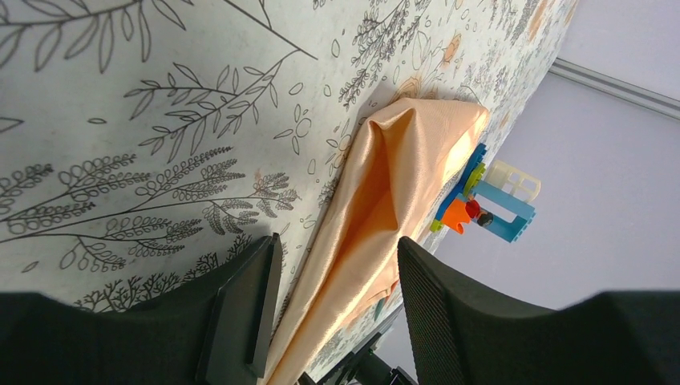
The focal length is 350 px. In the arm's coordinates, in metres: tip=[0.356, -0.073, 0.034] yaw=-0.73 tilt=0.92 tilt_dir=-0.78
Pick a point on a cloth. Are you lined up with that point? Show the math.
Cloth: at (416, 138)
Going straight down, the gripper lands at: (297, 213)
Gap right in the picture ≈ 0.066 m
Gap up in the picture ≈ 0.011 m
Picture right, in the arm's axes = (cos(yaw), sin(yaw)) = (cos(-0.73), sin(-0.73)) = (0.745, -0.667)
Picture up, in the arm's axes = (-sin(yaw), cos(yaw)) = (0.667, 0.745)
Move = gap right × picture right + gap up × picture up = 0.066 × (0.745, -0.667) + 0.011 × (0.667, 0.745) = (0.057, -0.036) m
Goal = tip + move = (0.356, -0.073) + (0.057, -0.036) = (0.413, -0.109) m
Length of the move = √(0.057² + (-0.036)²) = 0.067 m
Lined up (within 0.02 m)? 0.067 ≥ 0.02, so no
